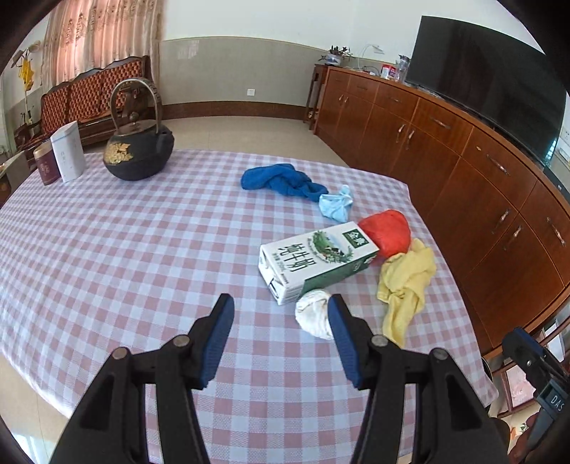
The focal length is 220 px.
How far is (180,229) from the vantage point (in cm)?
26.7

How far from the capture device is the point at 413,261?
206 mm

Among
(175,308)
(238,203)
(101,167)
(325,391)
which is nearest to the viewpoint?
(325,391)

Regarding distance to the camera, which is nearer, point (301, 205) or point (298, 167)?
point (301, 205)

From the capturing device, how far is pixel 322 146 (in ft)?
5.929

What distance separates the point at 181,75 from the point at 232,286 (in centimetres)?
252.5

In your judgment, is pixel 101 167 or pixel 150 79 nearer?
pixel 101 167

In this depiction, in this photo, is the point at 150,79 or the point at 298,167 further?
the point at 150,79

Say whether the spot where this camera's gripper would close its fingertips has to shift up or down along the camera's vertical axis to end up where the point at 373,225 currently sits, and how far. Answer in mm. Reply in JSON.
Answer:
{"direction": "up", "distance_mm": 58}

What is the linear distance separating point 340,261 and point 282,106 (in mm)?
2563

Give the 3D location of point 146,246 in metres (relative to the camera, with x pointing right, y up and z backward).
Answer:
(-0.167, -0.004, -0.239)

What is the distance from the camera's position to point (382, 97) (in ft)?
3.458

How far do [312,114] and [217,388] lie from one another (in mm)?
2444

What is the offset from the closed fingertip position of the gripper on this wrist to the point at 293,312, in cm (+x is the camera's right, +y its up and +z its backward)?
(1.5, -3.5, -8.0)

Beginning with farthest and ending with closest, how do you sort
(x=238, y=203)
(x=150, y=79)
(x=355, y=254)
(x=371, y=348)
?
(x=150, y=79), (x=238, y=203), (x=355, y=254), (x=371, y=348)

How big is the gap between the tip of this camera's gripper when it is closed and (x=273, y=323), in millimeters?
81

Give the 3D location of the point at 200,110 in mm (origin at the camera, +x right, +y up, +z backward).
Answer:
(-881, 1498, -2013)

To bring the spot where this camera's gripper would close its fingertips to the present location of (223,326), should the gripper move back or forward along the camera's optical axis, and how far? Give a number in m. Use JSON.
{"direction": "back", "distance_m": 0.036}

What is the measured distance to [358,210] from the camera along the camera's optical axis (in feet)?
1.151

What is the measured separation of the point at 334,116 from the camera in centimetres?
163.3

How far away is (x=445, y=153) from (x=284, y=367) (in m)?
1.121

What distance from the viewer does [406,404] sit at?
0.143 metres

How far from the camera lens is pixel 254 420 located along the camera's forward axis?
133 mm

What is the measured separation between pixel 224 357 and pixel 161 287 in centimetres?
10.1

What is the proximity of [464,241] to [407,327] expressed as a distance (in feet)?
2.845

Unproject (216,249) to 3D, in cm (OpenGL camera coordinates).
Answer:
(-7.4, -0.8, -25.3)

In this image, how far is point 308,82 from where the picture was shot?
2.003 m
